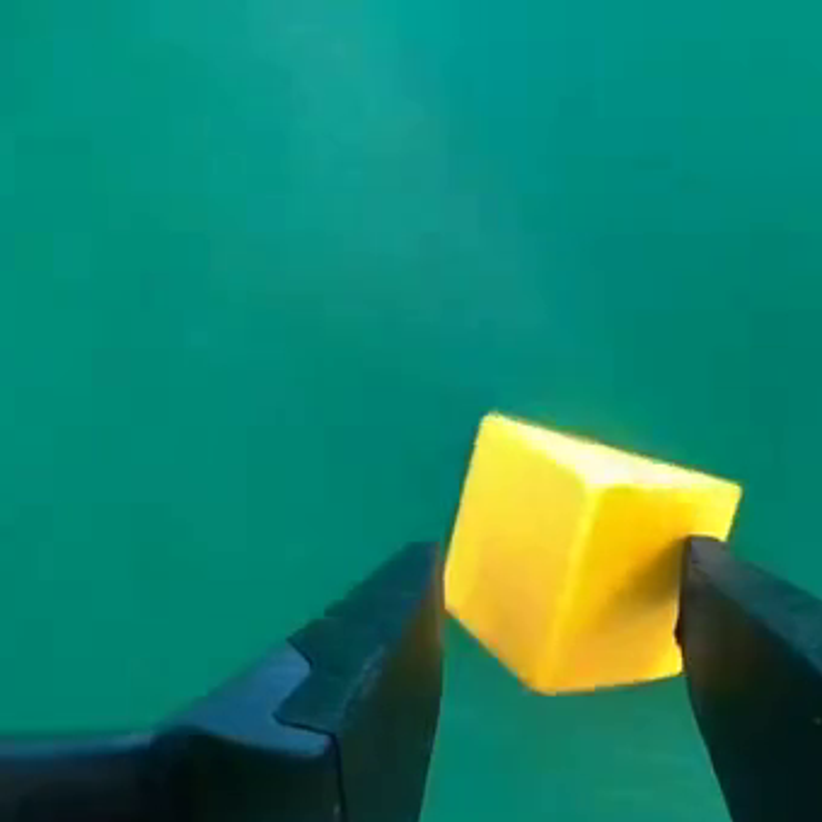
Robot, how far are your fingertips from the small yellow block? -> Estimated at 0.8 cm.
